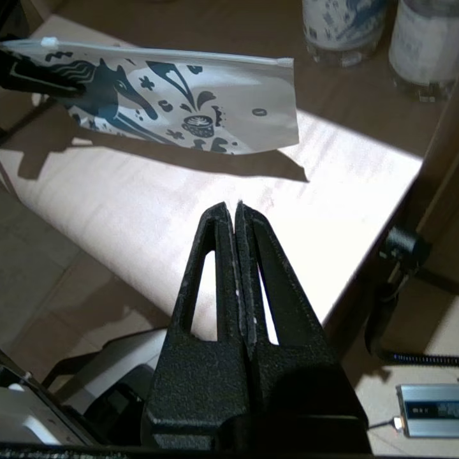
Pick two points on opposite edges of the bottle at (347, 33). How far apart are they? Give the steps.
Real span ≈ 6.3 cm
Edges: (304, 33), (381, 33)
Apparent span = 381 - 304 = 77 px
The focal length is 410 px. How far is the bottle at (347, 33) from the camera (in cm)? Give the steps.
Depth = focal length · real span / apparent span = 410 · 6.3 / 77 = 33.5 cm
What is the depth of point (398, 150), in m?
0.328
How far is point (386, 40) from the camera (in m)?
0.372
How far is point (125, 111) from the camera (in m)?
0.331
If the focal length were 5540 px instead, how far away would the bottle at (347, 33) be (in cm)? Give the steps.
Depth = focal length · real span / apparent span = 5540 · 6.3 / 77 = 453.3 cm
